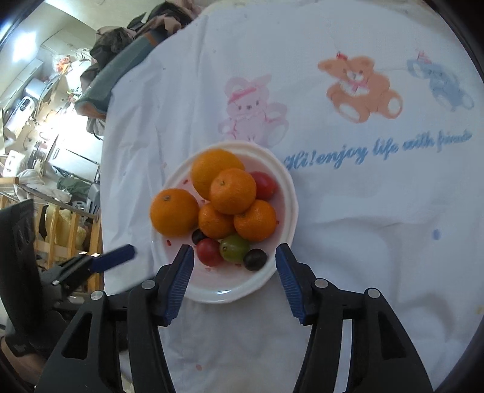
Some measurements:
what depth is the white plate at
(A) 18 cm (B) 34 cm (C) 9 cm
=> (A)
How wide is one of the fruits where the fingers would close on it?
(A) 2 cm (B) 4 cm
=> (B)
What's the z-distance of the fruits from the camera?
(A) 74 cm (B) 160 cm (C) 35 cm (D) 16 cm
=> (D)
